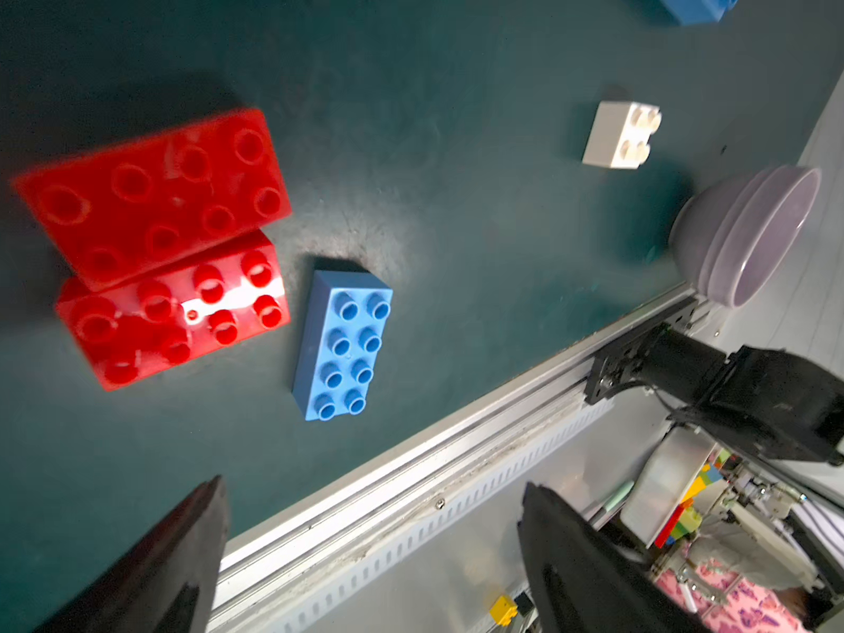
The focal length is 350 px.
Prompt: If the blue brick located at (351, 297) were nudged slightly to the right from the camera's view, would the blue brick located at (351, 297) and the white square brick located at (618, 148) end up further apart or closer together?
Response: closer together

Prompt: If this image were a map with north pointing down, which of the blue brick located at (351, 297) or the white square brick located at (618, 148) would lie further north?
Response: the blue brick

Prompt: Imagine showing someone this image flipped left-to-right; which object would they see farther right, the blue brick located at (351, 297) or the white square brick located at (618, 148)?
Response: the blue brick

